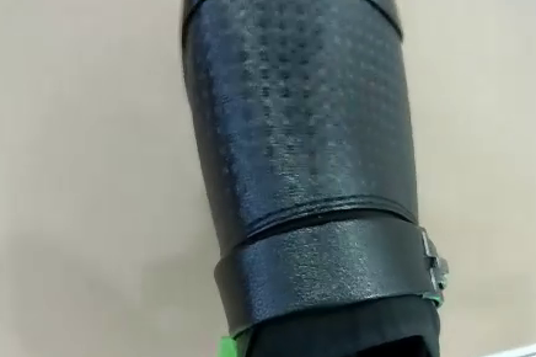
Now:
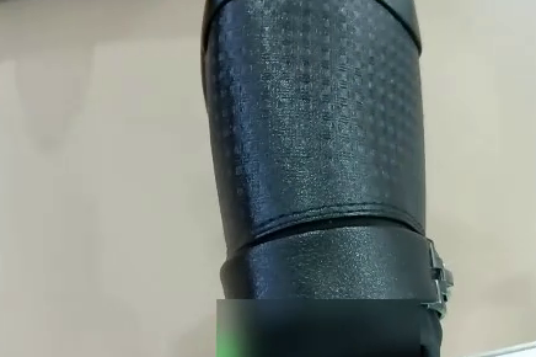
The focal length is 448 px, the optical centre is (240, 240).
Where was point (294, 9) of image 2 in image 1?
moved
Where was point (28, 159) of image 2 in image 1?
out of view
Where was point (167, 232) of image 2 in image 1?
[57, 233]
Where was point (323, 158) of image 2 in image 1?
moved
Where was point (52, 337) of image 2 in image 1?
out of view
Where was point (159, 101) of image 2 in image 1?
[34, 57]
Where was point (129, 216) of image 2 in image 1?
[10, 214]
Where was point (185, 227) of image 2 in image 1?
[77, 226]
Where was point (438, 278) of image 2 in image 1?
on the gripper
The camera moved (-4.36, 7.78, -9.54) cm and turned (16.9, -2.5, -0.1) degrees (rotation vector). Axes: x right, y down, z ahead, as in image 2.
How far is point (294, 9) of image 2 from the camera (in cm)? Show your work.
Same point in image 1: it moved, so can't triangulate
Depth ≈ 11.2 cm
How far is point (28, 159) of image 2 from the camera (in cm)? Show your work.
Same point in image 1: out of view, so can't triangulate
Depth ≈ 34.8 cm
